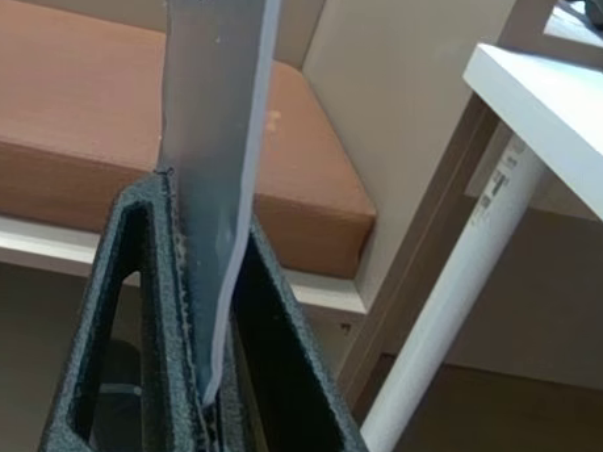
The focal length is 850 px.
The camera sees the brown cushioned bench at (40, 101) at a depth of 92.9 cm.
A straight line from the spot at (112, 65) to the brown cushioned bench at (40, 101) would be 17.1 cm long.
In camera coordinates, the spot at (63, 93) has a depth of 96.4 cm.
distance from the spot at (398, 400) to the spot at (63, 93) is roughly 49.9 cm
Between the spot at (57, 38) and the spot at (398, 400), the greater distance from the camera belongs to the spot at (57, 38).
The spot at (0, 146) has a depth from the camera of 83.4 cm.
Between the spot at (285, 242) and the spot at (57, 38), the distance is 42.5 cm.
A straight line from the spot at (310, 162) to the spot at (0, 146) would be 37.2 cm long.
